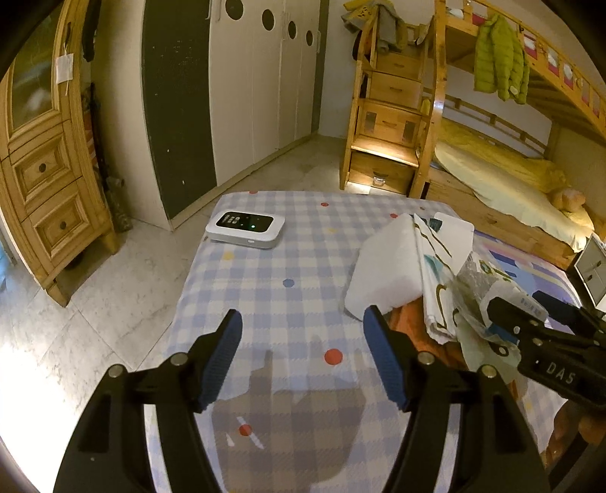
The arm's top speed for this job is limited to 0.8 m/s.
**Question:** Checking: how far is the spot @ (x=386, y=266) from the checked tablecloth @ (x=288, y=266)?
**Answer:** 10.9 cm.

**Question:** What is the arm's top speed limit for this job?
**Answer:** The arm's top speed is limited to 0.8 m/s.

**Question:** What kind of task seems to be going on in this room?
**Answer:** Tidying or handling household items

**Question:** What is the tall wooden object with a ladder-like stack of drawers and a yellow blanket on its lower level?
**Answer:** A bunk bed

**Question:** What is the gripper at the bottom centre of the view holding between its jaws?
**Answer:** It isn't holding anything; its jaws are open and empty.

